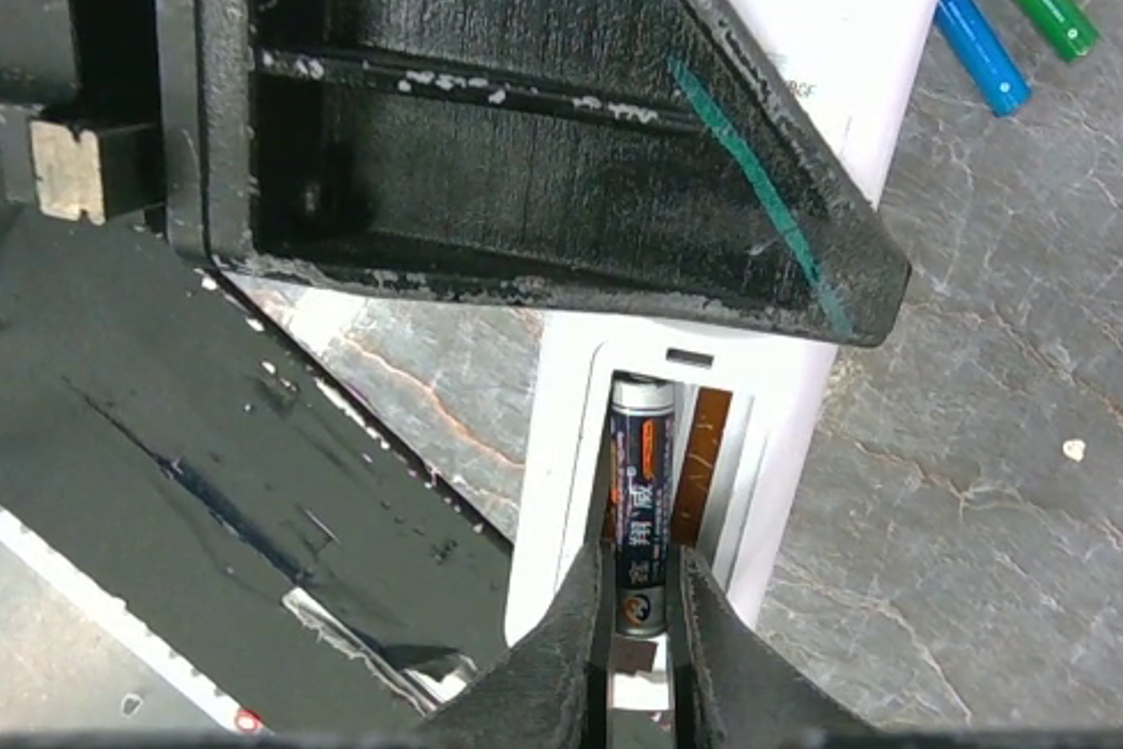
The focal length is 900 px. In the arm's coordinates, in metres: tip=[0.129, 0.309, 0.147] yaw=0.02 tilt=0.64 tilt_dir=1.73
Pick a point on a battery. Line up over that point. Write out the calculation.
Battery: pixel (641, 476)
Spot straight below the gripper: (639, 564)
Offset right in the image ≈ 0.001 m
Offset up in the image ≈ 0.018 m
Image right, in the arm's axes = (cos(yaw), sin(yaw)) = (cos(0.02), sin(0.02)) = (1.000, 0.020)
Image up, in the arm's axes = (-sin(yaw), cos(yaw)) = (-0.020, 1.000)
Move = offset right · image right + offset up · image up = 0.001 · (1.000, 0.020) + 0.018 · (-0.020, 1.000) = (0.001, 0.018) m
Target = tip + move = (0.129, 0.309) + (0.001, 0.018) = (0.130, 0.327) m
Length of the move = √(0.001² + 0.018²) = 0.018 m
Lined up before the move (within 0.02 m)? 0.018 < 0.02, so yes
